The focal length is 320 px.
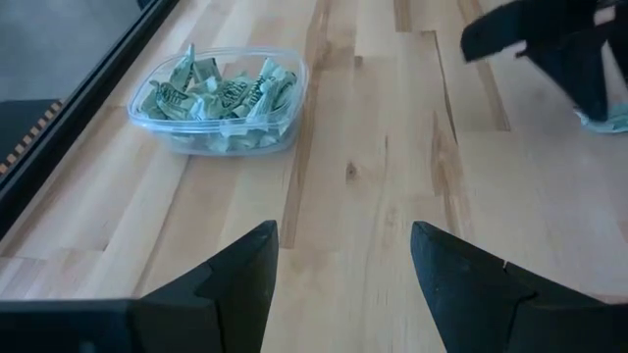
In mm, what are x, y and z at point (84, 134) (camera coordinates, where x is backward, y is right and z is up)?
(-318, -235, 45)

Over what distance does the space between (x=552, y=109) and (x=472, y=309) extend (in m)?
0.265

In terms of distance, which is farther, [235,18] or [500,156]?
[235,18]

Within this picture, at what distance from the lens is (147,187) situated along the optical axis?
266mm

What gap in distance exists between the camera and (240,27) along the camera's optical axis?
40.4cm

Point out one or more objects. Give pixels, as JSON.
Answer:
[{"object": "clear tub", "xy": [221, 98]}]

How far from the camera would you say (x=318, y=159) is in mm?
262

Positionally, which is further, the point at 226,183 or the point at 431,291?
the point at 226,183

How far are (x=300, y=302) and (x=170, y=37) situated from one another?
1.266ft

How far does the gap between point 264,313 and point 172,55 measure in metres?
0.389

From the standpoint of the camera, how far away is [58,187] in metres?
0.279

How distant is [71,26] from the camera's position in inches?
97.55

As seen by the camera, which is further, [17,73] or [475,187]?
[17,73]

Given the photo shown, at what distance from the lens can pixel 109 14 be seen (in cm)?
252.6

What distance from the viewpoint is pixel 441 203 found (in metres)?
0.225

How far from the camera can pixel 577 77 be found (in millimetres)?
226

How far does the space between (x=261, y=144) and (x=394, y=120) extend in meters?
0.117

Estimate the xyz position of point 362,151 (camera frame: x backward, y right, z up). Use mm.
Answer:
(-261, 37, 23)
